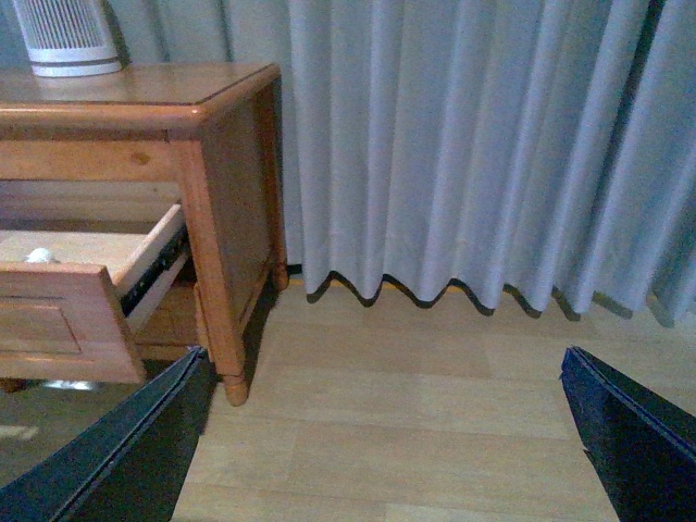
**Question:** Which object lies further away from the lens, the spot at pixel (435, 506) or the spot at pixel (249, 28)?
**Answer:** the spot at pixel (249, 28)

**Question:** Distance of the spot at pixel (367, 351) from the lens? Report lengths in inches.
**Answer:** Close to 34.9 inches.

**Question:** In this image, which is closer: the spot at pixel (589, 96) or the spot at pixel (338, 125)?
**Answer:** The spot at pixel (589, 96) is the nearer one.

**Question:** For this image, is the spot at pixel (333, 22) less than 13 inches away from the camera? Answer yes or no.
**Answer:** No.

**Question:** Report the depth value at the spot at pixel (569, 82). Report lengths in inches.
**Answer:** The spot at pixel (569, 82) sits about 30.5 inches away.

